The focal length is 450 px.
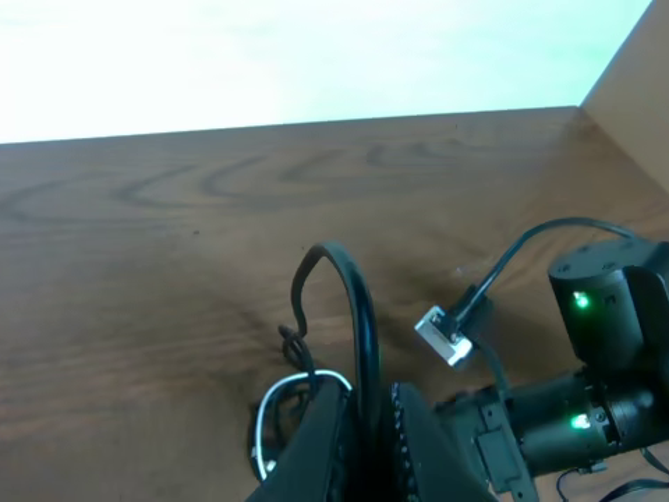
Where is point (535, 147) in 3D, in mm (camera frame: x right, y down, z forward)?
(365, -188, 791)

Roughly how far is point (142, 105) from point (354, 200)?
28.7 cm

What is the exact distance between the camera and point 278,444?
0.397 meters

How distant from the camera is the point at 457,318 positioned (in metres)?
0.305

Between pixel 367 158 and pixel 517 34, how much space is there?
1.104 feet

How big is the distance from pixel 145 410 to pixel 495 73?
2.387ft

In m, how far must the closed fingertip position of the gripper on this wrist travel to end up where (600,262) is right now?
0.206

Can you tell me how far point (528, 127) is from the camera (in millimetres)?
828

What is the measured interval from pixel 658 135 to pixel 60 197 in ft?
3.119

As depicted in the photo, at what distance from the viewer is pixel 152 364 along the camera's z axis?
16.56 inches

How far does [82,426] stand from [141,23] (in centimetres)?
40.7

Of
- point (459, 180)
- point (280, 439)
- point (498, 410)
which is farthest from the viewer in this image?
point (459, 180)

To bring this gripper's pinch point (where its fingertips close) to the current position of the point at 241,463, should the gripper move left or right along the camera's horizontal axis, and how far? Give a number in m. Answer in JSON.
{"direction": "left", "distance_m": 0.083}

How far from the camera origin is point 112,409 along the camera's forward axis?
1.284 feet

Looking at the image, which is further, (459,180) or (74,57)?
(459,180)

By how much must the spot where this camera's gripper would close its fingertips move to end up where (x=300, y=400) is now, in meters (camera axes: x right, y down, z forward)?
(-0.038, 0.106, 0.330)

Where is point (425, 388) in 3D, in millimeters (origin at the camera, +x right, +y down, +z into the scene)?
(94, 140, 457)

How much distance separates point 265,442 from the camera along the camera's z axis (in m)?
0.396

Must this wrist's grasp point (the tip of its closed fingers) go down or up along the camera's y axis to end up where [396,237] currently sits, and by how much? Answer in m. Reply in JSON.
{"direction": "up", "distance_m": 0.051}

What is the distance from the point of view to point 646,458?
1.459 feet

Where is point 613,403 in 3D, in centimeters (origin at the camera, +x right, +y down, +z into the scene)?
(16.1, 8.8, 24.7)

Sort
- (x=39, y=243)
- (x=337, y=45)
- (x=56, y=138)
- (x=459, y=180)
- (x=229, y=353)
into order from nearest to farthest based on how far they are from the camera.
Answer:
1. (x=229, y=353)
2. (x=39, y=243)
3. (x=56, y=138)
4. (x=337, y=45)
5. (x=459, y=180)

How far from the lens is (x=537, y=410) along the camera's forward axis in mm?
264

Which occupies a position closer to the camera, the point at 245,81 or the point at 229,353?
the point at 229,353

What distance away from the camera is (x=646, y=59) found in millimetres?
784

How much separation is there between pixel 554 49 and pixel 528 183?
26.7cm

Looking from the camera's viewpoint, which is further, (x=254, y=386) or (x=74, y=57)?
(x=74, y=57)
